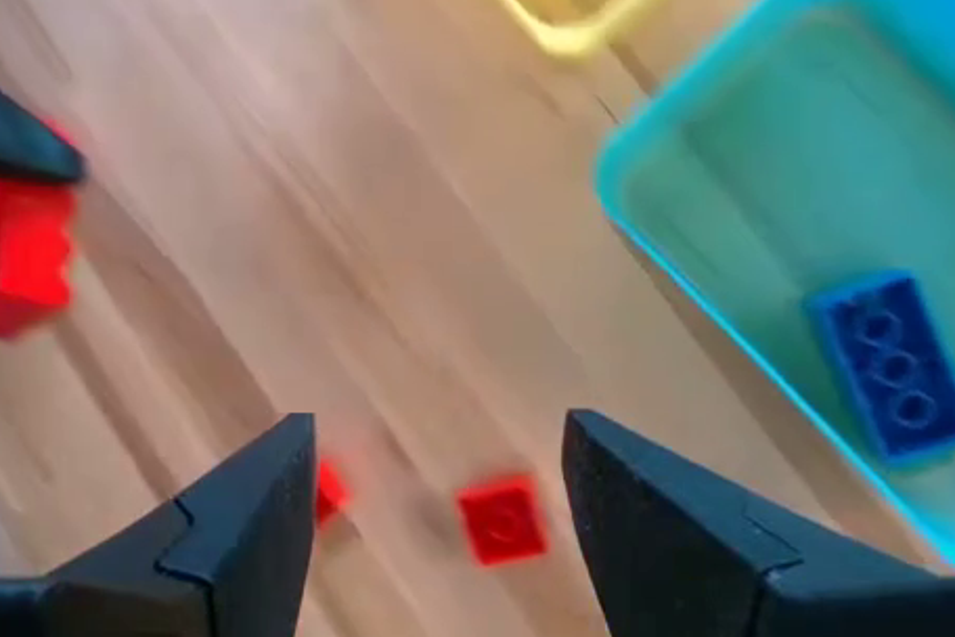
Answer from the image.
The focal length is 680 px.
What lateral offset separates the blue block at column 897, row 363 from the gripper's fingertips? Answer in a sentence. The TCP must translate sideways to align with the blue block at column 897, row 363, by 18.0 cm right.
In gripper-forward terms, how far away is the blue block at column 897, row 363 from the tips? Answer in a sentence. The approach depth from the fingertips to the blue block at column 897, row 363 is about 13.4 cm.
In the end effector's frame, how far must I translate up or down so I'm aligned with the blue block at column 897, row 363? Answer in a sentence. The up/down move of the end effector in its own frame that lines it up with the blue block at column 897, row 363 is 4.7 cm down.
